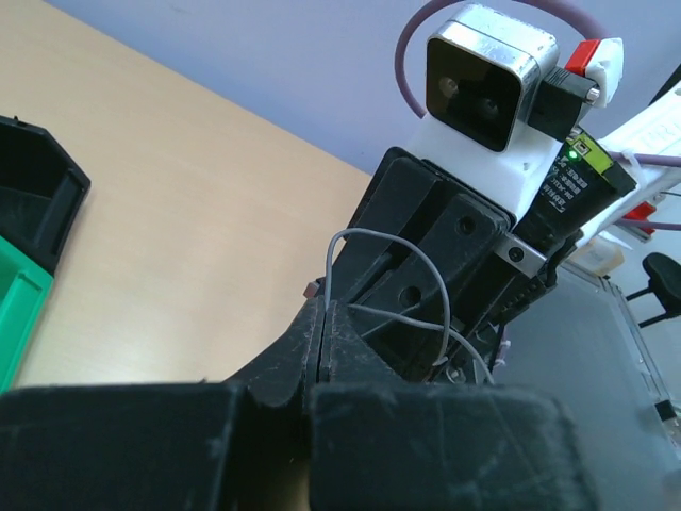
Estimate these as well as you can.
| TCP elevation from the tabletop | 26.1 centimetres |
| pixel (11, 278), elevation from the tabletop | 3.6 centimetres |
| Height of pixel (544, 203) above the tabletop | 30.1 centimetres |
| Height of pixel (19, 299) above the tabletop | 4.2 centimetres |
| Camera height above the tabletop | 37.0 centimetres |
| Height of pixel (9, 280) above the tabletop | 3.2 centimetres |
